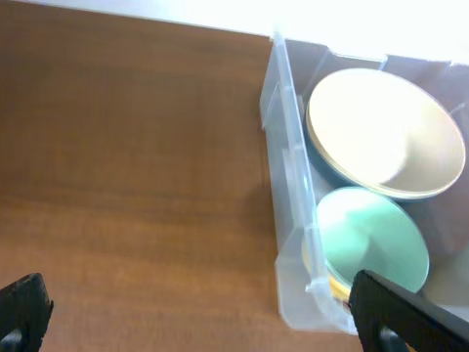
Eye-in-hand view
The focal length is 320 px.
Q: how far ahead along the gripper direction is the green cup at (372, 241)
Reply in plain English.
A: The approach depth from the fingertips to the green cup at (372, 241) is about 23.5 cm.
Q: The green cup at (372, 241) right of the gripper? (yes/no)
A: yes
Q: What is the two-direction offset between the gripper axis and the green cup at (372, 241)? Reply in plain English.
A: The in-plane displacement from the gripper axis to the green cup at (372, 241) amounts to 20.3 cm to the right and 16.3 cm down.
